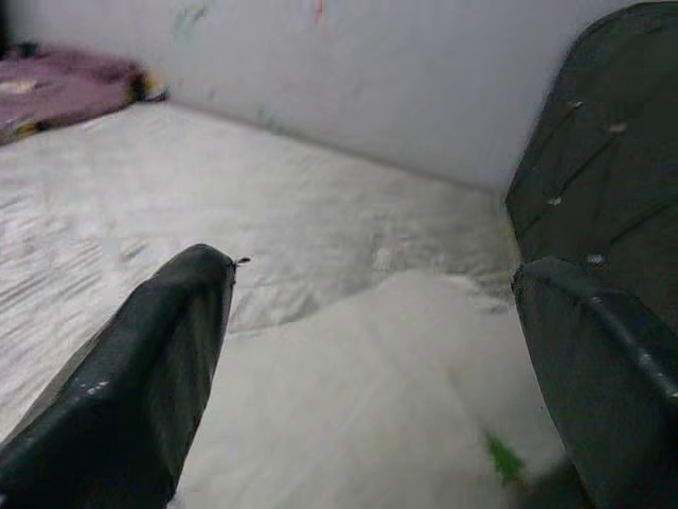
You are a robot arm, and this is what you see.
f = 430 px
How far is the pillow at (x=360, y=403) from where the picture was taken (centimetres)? About 37.3 centimetres
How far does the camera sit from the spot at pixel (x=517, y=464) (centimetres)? About 37.5 centimetres
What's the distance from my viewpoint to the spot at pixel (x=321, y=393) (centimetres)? About 37.8 centimetres
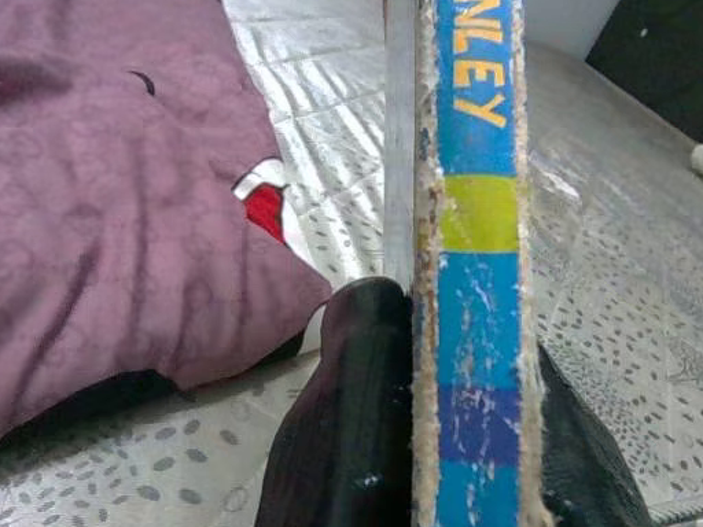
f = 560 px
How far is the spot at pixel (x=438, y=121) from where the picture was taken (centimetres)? About 6.4 centimetres
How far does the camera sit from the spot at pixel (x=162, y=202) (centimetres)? About 24.9 centimetres
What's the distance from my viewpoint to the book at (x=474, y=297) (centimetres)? About 5.9 centimetres
